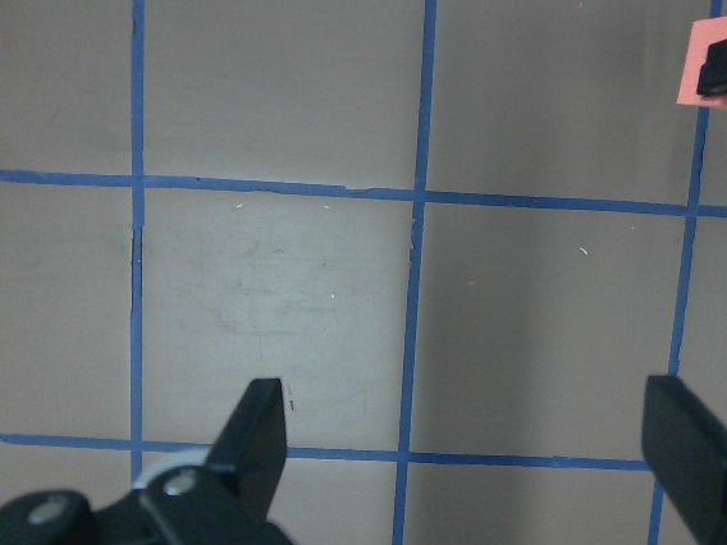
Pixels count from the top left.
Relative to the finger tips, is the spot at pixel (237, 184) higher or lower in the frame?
Higher.
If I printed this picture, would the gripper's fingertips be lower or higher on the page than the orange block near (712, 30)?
Lower.
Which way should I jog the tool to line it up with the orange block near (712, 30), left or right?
Right.
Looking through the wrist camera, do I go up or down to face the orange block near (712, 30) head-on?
Up.
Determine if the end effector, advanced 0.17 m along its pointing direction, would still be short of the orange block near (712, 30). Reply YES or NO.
YES.
